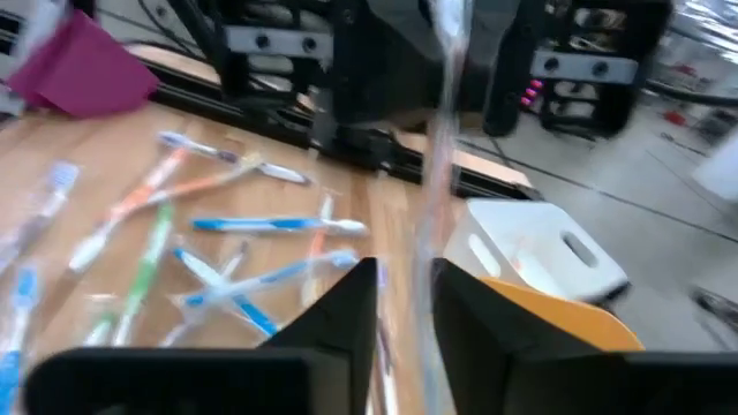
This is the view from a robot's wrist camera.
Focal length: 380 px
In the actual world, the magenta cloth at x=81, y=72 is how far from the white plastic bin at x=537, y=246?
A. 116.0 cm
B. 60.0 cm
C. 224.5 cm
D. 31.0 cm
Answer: B. 60.0 cm
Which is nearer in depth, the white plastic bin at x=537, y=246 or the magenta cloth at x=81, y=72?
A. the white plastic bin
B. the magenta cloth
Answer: B. the magenta cloth
